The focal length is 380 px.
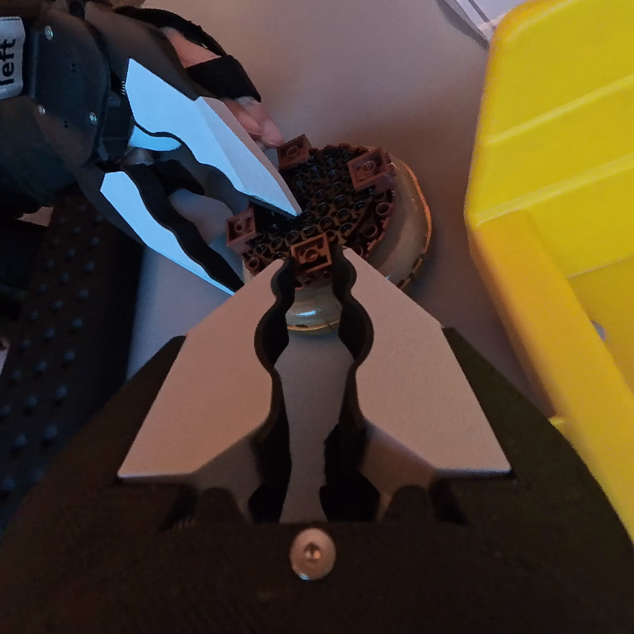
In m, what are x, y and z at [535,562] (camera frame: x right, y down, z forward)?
(0.030, 0.033, 0.055)

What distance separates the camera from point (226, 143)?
0.521ft

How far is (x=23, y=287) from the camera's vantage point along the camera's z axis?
1.147ft

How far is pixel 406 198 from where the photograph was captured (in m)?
0.16

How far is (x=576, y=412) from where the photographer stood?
88 mm

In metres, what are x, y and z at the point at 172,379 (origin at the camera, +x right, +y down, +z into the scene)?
(-0.031, 0.012, 0.083)

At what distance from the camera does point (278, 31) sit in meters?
0.31

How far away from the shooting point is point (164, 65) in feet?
0.51

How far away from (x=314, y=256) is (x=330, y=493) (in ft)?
0.30

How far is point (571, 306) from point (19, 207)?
1.450 feet

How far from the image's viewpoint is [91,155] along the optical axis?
0.20m

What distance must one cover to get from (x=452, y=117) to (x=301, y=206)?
102 millimetres

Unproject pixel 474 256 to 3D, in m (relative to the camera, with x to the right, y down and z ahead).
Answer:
(0.053, -0.021, 0.126)

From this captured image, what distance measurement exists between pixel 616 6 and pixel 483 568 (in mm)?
101

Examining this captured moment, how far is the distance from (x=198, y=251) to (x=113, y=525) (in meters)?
0.16

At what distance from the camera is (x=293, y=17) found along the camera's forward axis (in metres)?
0.31

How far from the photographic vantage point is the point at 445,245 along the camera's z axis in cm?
17.2
